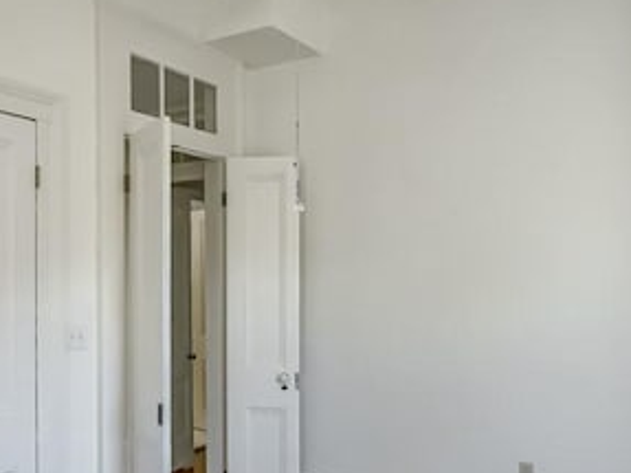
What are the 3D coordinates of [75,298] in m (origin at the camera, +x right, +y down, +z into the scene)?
(-1.11, 0.29, 3.10)

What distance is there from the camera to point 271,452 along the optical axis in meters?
4.00

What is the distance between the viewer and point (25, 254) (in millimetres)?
2861

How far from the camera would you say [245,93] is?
4.37 meters

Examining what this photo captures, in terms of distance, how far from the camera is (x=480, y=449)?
3.55m

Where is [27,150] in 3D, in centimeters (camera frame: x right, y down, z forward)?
(-124, -37, 290)

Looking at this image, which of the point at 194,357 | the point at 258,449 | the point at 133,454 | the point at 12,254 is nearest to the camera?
the point at 12,254

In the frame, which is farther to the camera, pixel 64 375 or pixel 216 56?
pixel 216 56

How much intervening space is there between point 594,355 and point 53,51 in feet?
9.50

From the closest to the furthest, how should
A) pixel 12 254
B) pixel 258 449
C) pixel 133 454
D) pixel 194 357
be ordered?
pixel 12 254, pixel 133 454, pixel 258 449, pixel 194 357

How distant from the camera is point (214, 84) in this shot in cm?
411

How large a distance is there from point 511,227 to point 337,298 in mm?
1103

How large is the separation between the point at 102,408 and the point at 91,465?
0.27 metres

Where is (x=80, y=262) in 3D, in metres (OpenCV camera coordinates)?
(-1.10, 0.13, 3.12)

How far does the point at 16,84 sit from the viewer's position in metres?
2.86

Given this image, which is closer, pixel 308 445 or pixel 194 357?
pixel 308 445

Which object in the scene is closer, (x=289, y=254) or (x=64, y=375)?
(x=64, y=375)

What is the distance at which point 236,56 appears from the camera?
13.7 feet

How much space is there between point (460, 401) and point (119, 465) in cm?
179

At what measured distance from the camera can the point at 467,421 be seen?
11.8 ft

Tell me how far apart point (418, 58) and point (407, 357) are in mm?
1671

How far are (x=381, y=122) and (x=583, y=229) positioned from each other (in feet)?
4.17

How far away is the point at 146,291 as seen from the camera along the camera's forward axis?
10.6 feet
